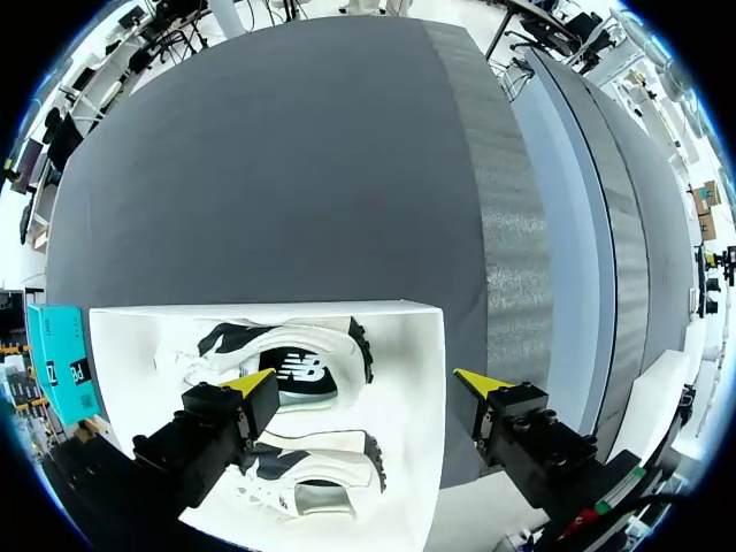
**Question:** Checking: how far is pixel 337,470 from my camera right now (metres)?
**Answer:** around 0.203 metres

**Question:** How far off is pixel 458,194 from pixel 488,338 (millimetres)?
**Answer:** around 195 millimetres

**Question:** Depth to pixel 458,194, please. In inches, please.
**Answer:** around 11.5 inches

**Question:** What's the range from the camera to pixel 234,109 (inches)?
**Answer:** around 11.5 inches

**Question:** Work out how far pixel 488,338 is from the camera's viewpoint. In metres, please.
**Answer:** around 0.287 metres

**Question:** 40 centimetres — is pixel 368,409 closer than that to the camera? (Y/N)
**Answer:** Y

